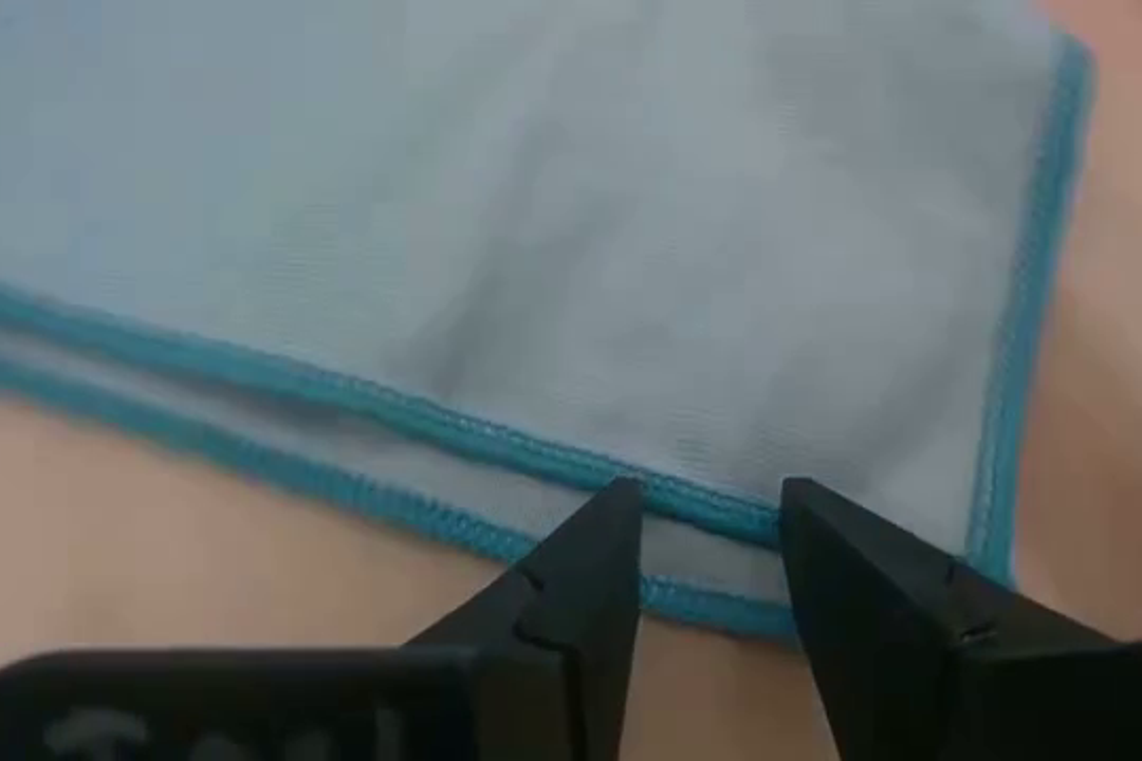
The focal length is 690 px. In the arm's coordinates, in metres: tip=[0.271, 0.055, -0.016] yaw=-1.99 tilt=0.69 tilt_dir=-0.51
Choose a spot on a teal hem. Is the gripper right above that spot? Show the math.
Teal hem: pixel (498, 449)
Going straight down, the gripper lands at: (709, 504)
Gap right in the image: about -0.035 m
Gap up in the image: about 0.008 m
Image right, in the arm's axes = (cos(yaw), sin(yaw)) = (cos(-1.99), sin(-1.99)) = (-0.407, -0.913)
Image up, in the arm's axes = (-sin(yaw), cos(yaw)) = (0.913, -0.407)
Move = gap right * image right + gap up * image up = -0.035 * (-0.407, -0.913) + 0.008 * (0.913, -0.407) = (0.022, 0.029) m
Goal = tip + move = (0.271, 0.055) + (0.022, 0.029) = (0.293, 0.084) m
Length of the move = sqrt(0.022^2 + 0.029^2) = 0.036 m
Lined up (within 0.02 m)? 0.036 >= 0.02, so no
